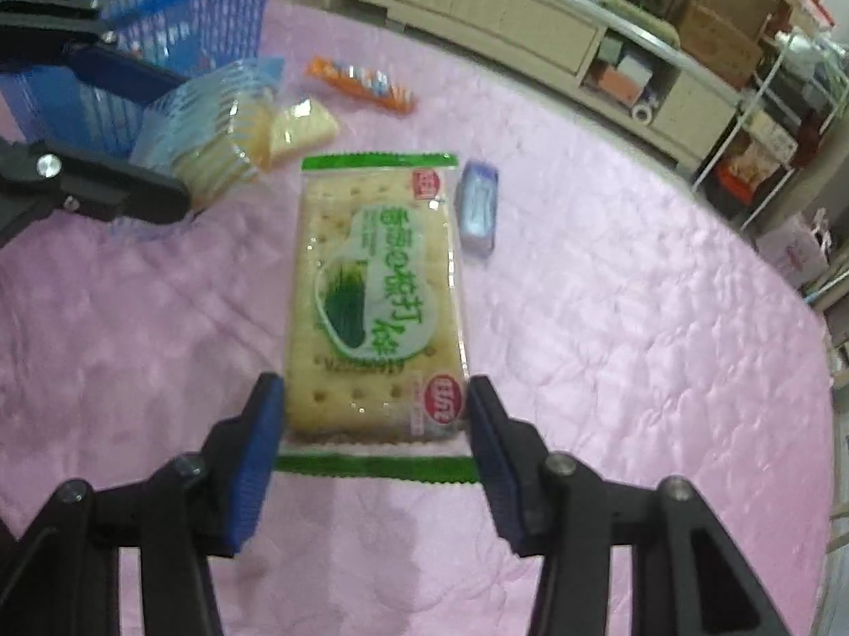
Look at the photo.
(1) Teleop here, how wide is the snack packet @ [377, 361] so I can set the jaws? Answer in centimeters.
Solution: My estimate is 5.4 cm.
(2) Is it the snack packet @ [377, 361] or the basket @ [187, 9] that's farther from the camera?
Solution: The basket sits farther back.
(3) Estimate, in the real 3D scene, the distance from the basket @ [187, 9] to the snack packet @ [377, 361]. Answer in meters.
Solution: Looks like 0.271 m.
